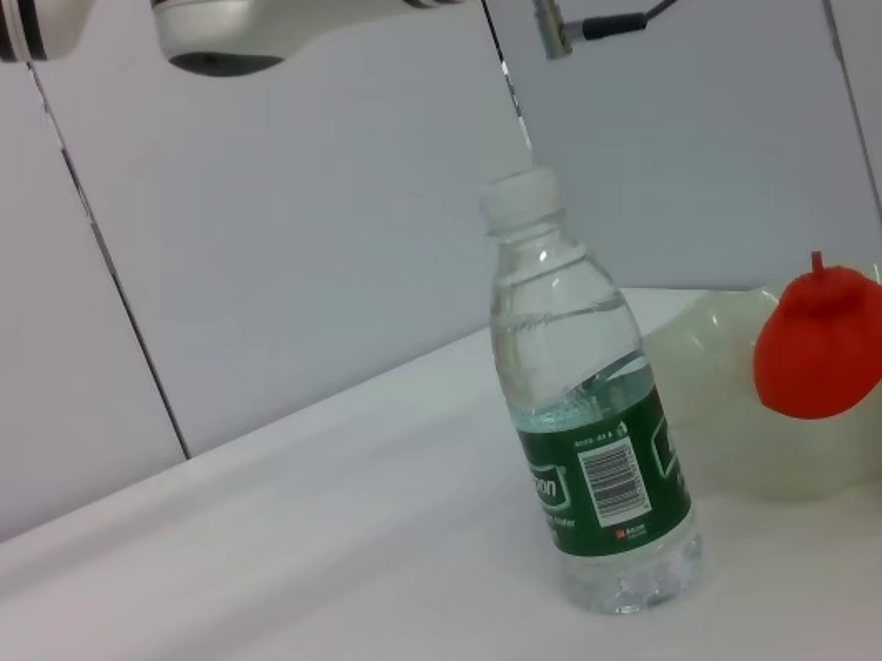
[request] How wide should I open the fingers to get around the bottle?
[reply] Something like 2.2 inches.
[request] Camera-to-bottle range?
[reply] It's roughly 15.0 inches from the lens.
